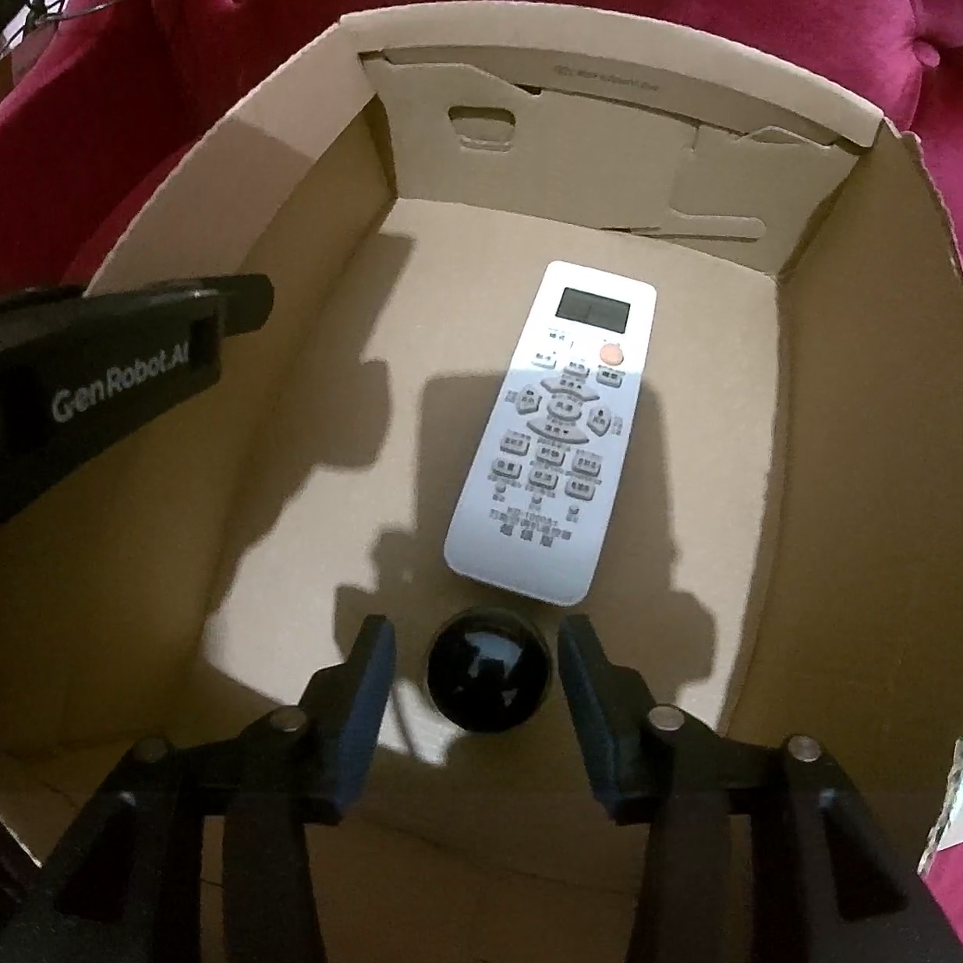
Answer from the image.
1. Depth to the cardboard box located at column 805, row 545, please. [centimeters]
13.5
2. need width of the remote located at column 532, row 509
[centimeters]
4.7
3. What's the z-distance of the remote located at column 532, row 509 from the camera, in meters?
0.147
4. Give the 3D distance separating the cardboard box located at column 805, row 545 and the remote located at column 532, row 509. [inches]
3.8
